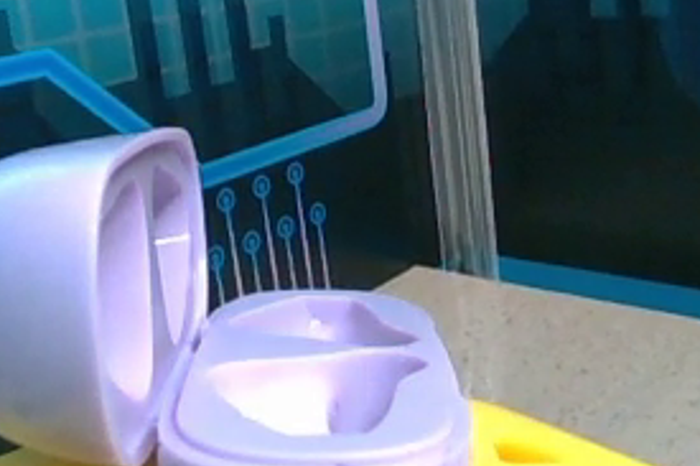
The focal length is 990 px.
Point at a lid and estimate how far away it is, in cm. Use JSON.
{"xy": [64, 286], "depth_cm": 6.0}
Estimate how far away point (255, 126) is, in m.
0.756
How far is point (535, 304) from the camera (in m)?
0.783
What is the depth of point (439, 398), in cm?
6.5
